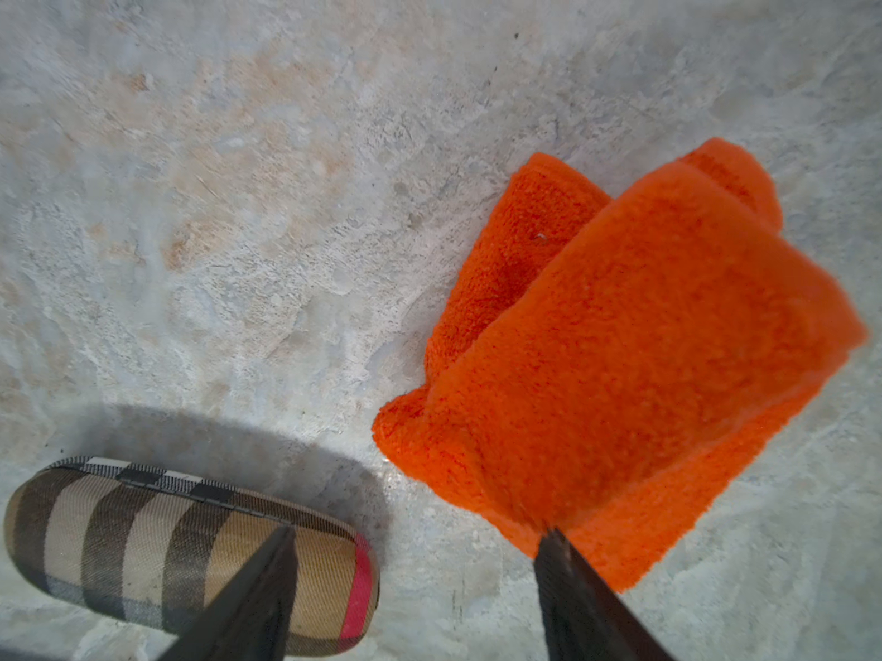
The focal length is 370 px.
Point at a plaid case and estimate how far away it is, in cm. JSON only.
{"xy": [126, 538], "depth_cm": 15.2}
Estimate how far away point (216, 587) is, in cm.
15.5
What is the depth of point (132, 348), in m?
0.174
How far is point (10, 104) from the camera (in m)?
0.155
